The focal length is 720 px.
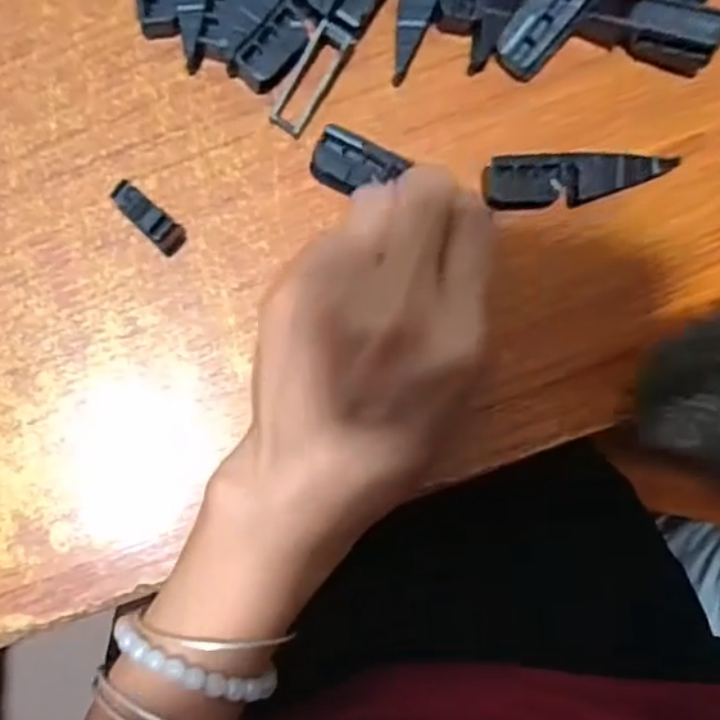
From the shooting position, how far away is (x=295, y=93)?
281mm

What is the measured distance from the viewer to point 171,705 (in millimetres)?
233

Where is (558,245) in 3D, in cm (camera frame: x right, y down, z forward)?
(6.9, -3.8, 29.0)

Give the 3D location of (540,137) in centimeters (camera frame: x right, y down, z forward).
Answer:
(6.2, -7.7, 29.8)

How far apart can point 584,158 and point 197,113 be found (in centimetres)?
14.0

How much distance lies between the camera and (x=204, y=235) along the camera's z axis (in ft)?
0.904

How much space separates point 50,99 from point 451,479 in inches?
8.05

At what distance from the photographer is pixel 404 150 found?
284 mm

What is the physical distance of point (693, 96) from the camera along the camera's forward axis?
1.010 feet

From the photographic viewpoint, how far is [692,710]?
32.8 cm

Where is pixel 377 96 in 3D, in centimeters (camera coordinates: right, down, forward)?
(0.3, -9.3, 29.0)

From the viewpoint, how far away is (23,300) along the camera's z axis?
26.2cm

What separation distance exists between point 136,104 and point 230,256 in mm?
64

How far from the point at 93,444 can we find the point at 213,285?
2.99 inches

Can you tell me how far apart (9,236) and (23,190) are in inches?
0.69

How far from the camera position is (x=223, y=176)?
10.99 inches

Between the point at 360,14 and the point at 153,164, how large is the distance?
0.088 meters

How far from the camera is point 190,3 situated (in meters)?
0.271
